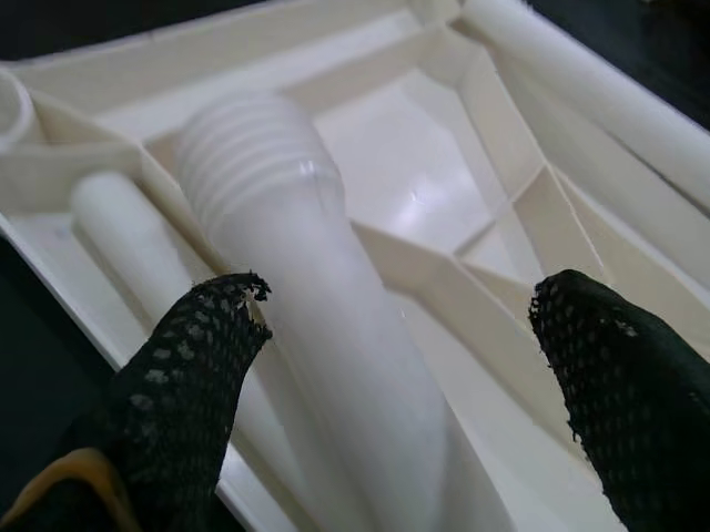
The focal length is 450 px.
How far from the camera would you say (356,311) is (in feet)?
0.370

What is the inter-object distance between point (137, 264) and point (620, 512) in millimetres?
127

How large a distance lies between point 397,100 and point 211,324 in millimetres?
193

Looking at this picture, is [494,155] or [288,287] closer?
[288,287]

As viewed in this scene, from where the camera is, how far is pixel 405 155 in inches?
8.54

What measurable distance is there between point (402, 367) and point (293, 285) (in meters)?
0.034

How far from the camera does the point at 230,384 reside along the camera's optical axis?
0.081 meters

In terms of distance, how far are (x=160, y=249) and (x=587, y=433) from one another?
0.118m

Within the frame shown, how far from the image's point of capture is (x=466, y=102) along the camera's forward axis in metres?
0.247

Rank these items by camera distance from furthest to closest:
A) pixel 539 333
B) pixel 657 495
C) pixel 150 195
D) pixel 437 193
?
1. pixel 437 193
2. pixel 150 195
3. pixel 539 333
4. pixel 657 495

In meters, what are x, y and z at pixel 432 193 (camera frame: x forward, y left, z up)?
(0.209, -0.037, 0.032)

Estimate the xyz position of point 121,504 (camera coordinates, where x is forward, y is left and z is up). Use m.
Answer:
(0.054, 0.028, -0.029)

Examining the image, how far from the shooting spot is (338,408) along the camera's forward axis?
0.104m

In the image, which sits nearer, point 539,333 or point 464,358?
point 539,333

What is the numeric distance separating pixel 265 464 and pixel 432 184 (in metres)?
0.145

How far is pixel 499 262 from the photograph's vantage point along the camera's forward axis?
19.6cm

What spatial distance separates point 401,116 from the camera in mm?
231

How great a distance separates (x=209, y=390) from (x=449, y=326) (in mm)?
117

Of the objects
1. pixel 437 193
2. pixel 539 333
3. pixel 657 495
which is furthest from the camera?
pixel 437 193

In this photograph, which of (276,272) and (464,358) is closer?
(276,272)

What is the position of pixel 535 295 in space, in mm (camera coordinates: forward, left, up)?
(101, -41, -8)

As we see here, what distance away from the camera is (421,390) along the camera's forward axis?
0.109 meters

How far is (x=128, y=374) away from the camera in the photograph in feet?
0.206
